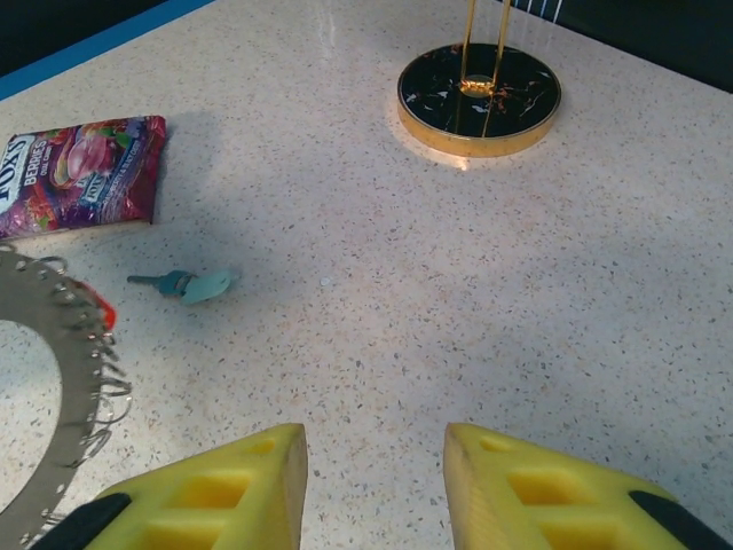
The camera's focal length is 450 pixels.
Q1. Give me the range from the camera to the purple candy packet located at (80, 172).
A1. Seen from the camera, the purple candy packet located at (80, 172) lies at a depth of 38.7 centimetres.

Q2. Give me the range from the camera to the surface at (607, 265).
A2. Seen from the camera, the surface at (607, 265) lies at a depth of 33.7 centimetres.

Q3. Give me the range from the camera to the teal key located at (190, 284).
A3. Seen from the camera, the teal key located at (190, 284) lies at a depth of 34.9 centimetres.

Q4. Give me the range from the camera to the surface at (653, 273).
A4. Seen from the camera, the surface at (653, 273) lies at a depth of 33.0 centimetres.

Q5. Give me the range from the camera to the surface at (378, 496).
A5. Seen from the camera, the surface at (378, 496) lies at a depth of 26.2 centimetres.

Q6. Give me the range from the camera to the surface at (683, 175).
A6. Seen from the camera, the surface at (683, 175) lies at a depth of 38.0 centimetres.

